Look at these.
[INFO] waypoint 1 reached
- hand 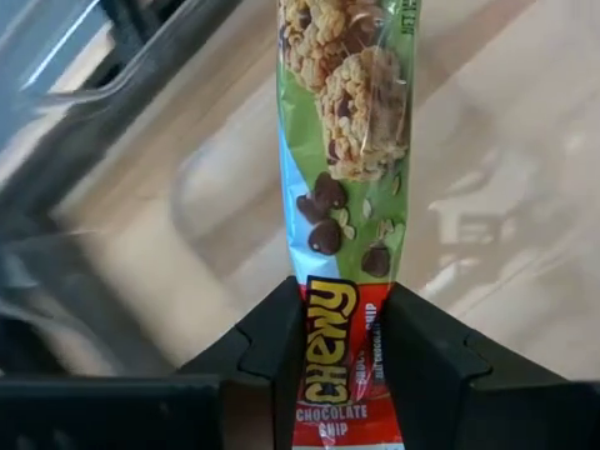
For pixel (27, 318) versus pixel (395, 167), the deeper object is pixel (27, 318).
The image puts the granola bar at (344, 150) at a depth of 81 millimeters.
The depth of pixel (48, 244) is 218 millimeters.
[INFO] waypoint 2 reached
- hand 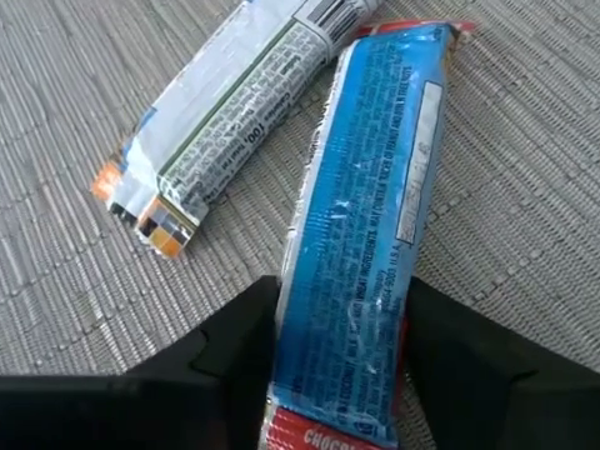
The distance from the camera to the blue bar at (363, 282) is 88 millimeters.
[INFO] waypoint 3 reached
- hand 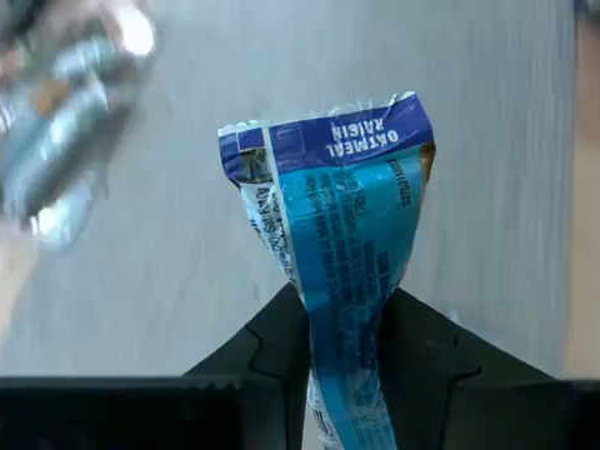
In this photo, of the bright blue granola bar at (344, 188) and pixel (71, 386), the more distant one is the bright blue granola bar at (344, 188).
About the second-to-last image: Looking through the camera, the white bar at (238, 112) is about 126 millimeters away.
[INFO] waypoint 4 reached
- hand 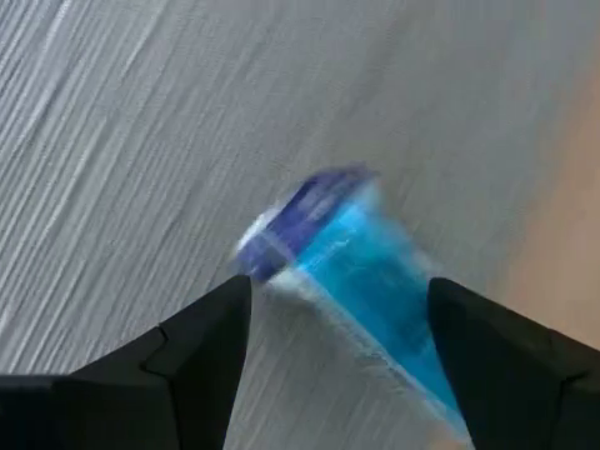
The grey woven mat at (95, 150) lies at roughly 114 millimeters from the camera.
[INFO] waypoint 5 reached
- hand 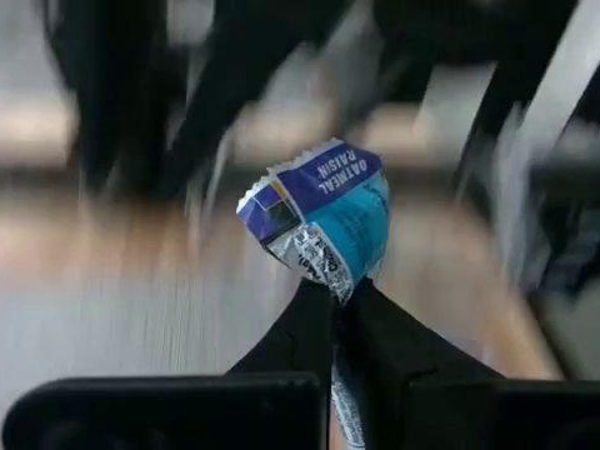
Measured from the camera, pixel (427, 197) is 443 millimeters away.
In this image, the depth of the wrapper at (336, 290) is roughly 92 millimeters.
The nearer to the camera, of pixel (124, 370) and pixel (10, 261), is pixel (124, 370).
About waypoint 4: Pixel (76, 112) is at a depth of 113 millimeters.
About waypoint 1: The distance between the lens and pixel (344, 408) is 89 millimeters.
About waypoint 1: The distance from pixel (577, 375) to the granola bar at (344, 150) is 169 millimeters.
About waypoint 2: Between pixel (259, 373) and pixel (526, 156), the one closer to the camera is pixel (259, 373).
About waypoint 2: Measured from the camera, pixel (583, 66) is 115 millimeters away.
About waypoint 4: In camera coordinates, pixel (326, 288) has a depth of 109 millimeters.
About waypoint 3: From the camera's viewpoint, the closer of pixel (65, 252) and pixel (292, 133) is pixel (292, 133).
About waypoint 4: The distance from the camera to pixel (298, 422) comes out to 121 millimeters.
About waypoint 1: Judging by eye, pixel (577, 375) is 174 millimeters from the camera.
